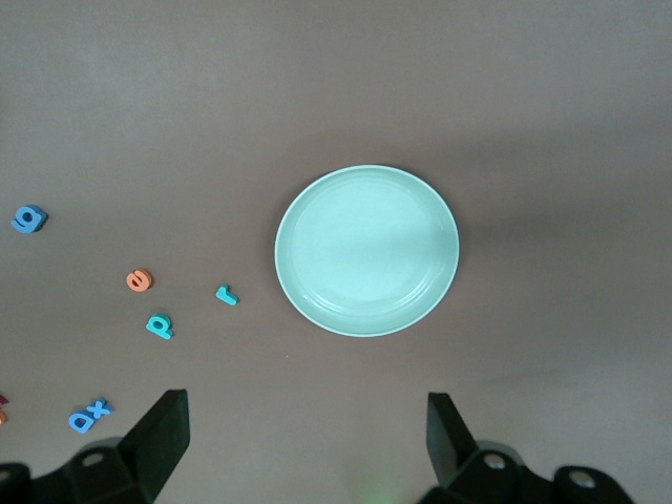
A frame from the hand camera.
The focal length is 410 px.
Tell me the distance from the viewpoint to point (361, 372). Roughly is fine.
It's 0.53 m away.
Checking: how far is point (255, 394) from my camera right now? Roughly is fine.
Somewhere near 0.54 m.
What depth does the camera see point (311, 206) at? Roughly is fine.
Roughly 0.44 m.
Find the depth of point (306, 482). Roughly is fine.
Roughly 0.60 m from the viewpoint.
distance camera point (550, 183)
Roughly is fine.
Maybe 0.44 m.
